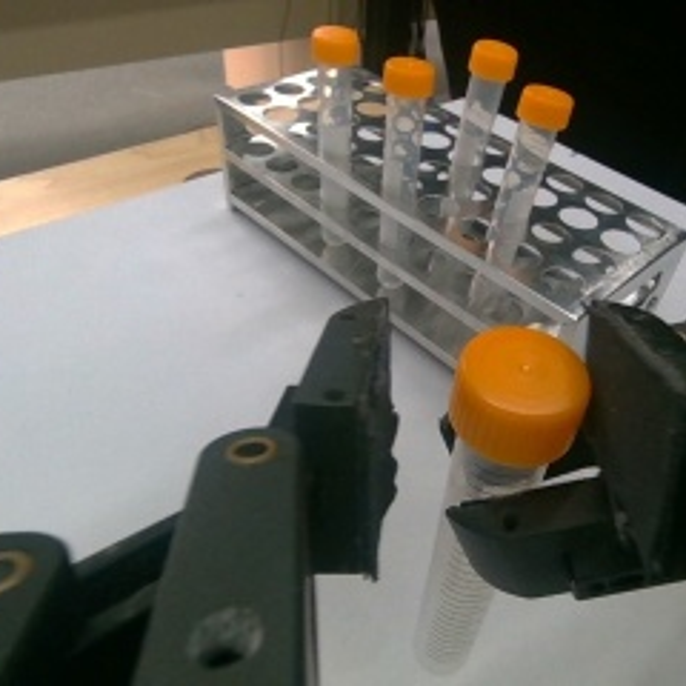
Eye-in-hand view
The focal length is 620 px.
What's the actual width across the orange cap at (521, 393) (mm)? Something like 19 mm.
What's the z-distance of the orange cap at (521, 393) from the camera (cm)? 8.8 cm from the camera.
